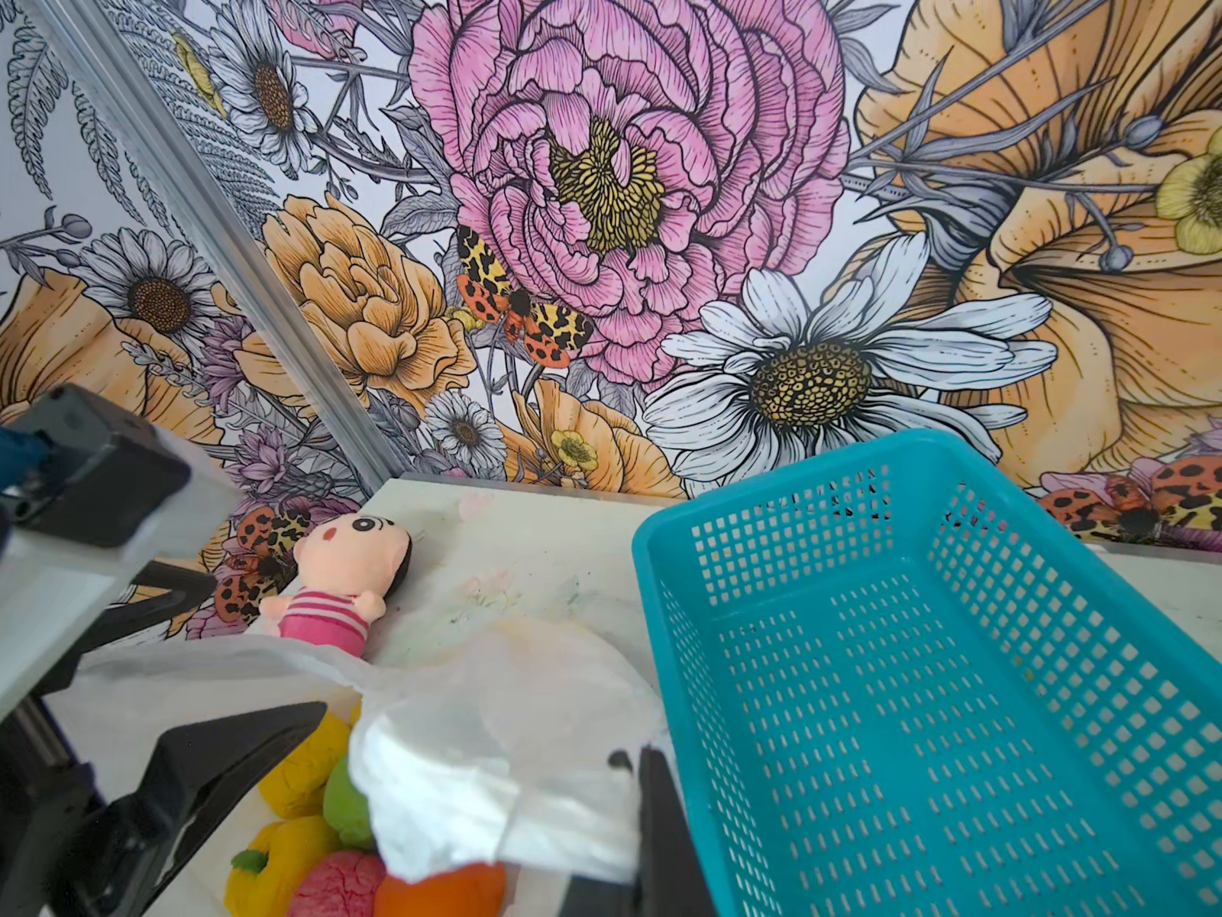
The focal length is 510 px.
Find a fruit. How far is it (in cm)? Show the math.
Location: (332, 884)
Edges: (302, 883), (379, 883)
Span in pixels = 379 − 302 = 77 px
Actual span ≈ 5.5 cm
Depth = focal length × actual span / span in pixels = 510 × 5.5 / 77 = 36.4 cm
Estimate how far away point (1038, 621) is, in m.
0.329
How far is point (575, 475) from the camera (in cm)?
64.9
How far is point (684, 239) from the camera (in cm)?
41.2
